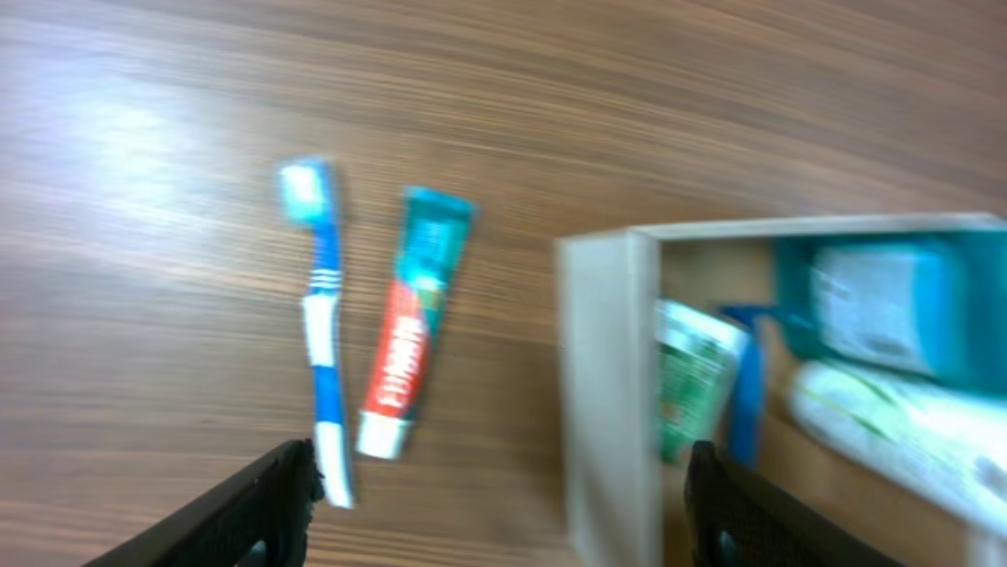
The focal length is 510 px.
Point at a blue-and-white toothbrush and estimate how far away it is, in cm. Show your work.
Pixel: (309, 188)
Edge pixels: (303, 158), (351, 506)
Apparent size = √((351 - 303)² + (506 - 158)²) = 351 px
Actual size ≈ 19.6 cm
Depth = focal length × actual size / apparent size = 510 × 19.6 / 351 = 28.5 cm
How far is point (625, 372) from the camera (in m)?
0.23
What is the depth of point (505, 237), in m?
0.30
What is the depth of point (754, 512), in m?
0.07
